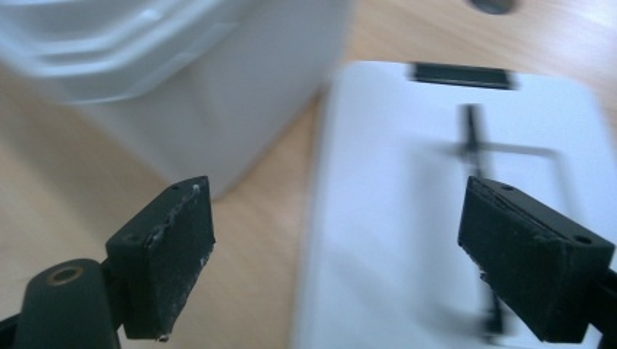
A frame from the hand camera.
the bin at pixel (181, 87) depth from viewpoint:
5.0 in
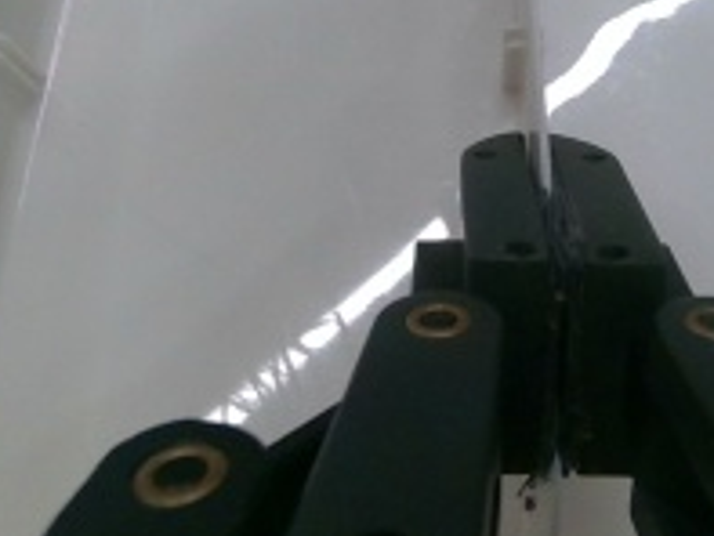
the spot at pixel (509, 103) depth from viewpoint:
7.0 in
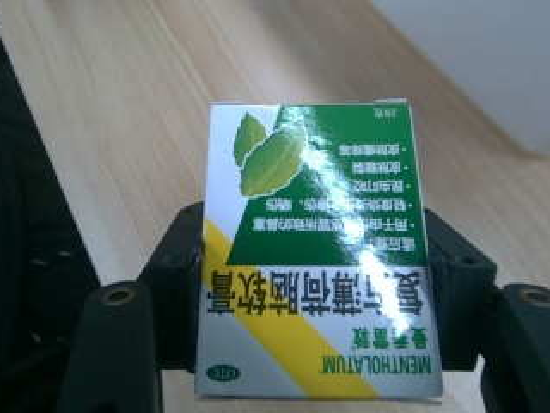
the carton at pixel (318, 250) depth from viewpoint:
3.2 in
